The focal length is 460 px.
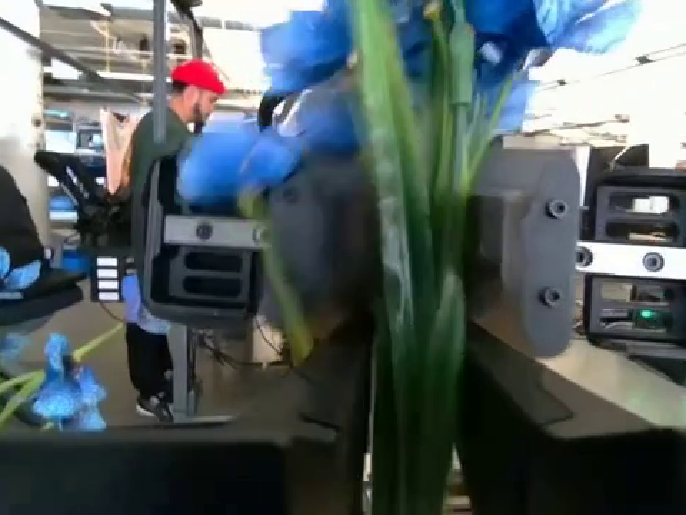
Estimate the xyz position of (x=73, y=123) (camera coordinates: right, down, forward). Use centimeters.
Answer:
(-216.7, -107.6, 374.8)

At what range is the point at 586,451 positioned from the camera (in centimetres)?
4.8

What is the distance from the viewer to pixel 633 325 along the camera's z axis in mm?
136

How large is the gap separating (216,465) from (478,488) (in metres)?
0.06

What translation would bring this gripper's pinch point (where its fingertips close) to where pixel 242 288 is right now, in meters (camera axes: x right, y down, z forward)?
(-0.044, -0.008, 0.036)

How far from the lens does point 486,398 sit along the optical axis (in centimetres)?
7.4

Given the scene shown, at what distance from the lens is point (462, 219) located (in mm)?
97

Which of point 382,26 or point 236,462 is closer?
point 236,462

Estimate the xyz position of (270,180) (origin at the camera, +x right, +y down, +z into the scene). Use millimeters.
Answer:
(-19, -20, 124)

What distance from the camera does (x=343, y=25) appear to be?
0.348ft

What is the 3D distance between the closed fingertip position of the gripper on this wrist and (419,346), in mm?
18

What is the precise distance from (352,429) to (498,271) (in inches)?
2.07

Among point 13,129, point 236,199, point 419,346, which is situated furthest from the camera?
point 13,129

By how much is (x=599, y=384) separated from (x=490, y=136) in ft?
10.54

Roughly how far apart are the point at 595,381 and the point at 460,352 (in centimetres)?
325.9

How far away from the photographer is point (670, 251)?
0.14 meters

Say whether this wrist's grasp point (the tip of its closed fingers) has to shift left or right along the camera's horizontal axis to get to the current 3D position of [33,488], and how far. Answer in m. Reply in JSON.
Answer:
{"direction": "left", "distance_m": 0.037}

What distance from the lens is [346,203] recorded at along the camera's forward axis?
110mm

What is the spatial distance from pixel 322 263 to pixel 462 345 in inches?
1.61

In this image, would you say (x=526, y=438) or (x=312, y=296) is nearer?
(x=526, y=438)

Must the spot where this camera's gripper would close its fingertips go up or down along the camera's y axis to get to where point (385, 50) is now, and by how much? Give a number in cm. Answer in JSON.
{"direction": "up", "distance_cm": 6.0}

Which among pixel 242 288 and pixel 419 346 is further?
pixel 242 288

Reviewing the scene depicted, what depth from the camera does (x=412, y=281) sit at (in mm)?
92

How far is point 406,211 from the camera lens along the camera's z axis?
0.09 metres

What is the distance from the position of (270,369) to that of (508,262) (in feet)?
8.32

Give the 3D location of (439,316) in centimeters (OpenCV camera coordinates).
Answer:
(1.9, 1.2, 9.2)

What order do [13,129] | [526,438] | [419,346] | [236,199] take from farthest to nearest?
[13,129] → [236,199] → [419,346] → [526,438]
